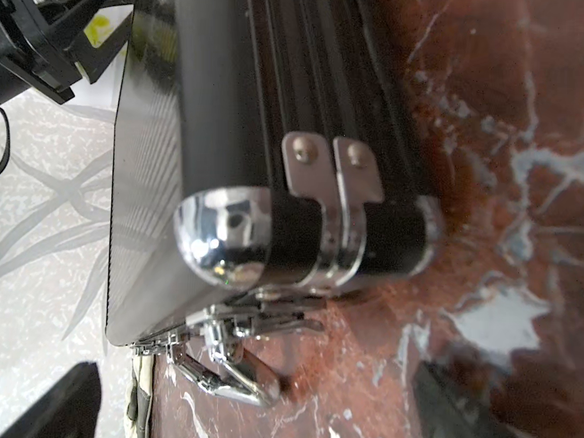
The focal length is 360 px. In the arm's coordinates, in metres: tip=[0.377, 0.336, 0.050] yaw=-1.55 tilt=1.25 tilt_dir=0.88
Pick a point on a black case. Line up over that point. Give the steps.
Black case: at (262, 112)
Where the gripper would land: (382, 361)
Gap right in the image ≈ 0.029 m (as if seen from straight overhead; perspective puts the point's pixel left of the landing spot)
Gap up in the image ≈ 0.057 m
Image right, in the arm's axes = (cos(yaw), sin(yaw)) = (cos(-1.55), sin(-1.55)) = (0.021, -1.000)
Image up, in the arm's axes = (-sin(yaw), cos(yaw)) = (1.000, 0.021)
Move = gap right · image right + gap up · image up = 0.029 · (0.021, -1.000) + 0.057 · (1.000, 0.021) = (0.058, -0.028) m
New position = tip + move = (0.377, 0.336) + (0.058, -0.028) = (0.435, 0.308) m
Distance to move = √(0.058² + (-0.028)²) = 0.064 m
Lined up already (within 0.02 m)? 0.064 ≥ 0.02, so no
